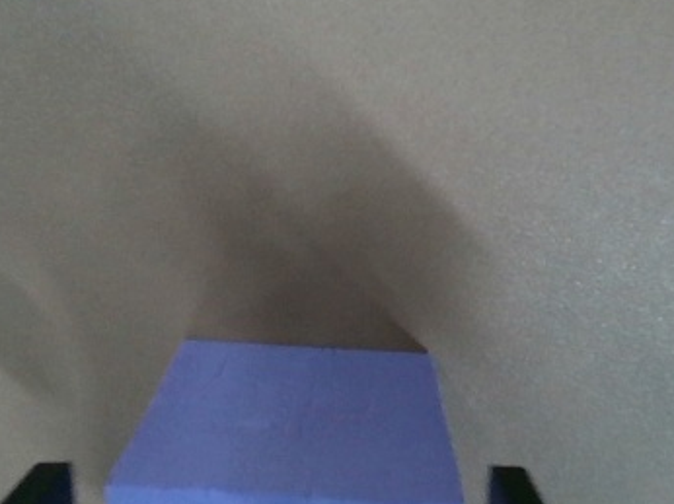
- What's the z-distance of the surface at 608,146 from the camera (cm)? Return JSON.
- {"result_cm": 16.5}
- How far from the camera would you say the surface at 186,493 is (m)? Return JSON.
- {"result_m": 0.127}
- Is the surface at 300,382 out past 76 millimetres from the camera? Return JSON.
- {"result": true}
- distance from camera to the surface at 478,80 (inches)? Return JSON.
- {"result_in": 6.4}
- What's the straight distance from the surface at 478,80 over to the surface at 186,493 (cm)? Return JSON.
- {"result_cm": 10.2}
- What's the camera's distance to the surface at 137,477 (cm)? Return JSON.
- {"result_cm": 13.1}
